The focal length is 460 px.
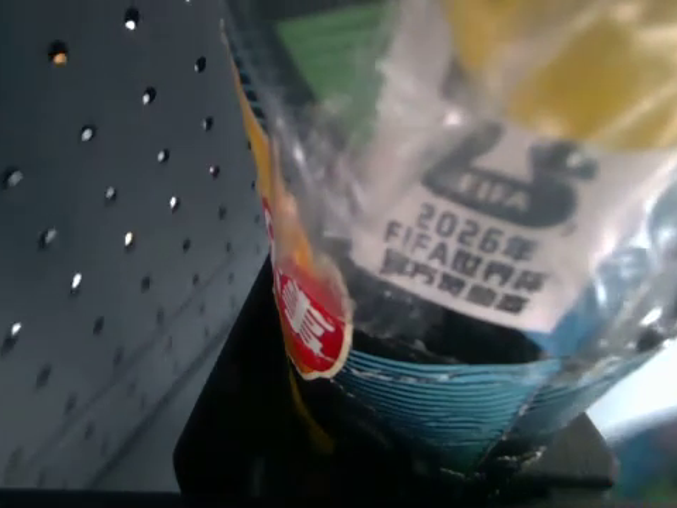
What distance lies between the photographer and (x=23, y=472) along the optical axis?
0.163m

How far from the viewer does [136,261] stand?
0.170 metres

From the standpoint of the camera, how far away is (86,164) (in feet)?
0.432

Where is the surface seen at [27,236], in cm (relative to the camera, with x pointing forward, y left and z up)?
(12.4, 8.6, 0.5)

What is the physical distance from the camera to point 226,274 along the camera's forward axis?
0.242 meters

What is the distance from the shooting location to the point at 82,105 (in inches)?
4.82

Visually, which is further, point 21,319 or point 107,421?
point 107,421

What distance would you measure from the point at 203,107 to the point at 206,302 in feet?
0.346

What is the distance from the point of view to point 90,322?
16.2 centimetres

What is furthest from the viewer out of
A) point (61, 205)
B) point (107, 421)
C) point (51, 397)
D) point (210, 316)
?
point (210, 316)

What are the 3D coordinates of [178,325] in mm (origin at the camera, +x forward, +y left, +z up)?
(219, 77, -34)

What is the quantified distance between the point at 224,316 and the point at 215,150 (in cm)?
11.0

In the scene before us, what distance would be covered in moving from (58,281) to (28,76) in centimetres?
6.3

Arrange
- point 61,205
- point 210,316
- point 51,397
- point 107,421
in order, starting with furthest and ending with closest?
point 210,316
point 107,421
point 51,397
point 61,205

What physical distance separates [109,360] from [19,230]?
7.9 cm

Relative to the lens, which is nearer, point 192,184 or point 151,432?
point 192,184

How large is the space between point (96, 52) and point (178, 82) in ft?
0.108

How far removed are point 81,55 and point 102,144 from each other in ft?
0.084

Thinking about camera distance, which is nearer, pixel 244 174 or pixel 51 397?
pixel 51 397

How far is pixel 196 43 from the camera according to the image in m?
0.150

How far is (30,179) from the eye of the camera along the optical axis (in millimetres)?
118

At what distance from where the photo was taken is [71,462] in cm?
18.7

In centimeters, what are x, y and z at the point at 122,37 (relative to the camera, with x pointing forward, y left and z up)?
(12.4, 5.9, 5.9)
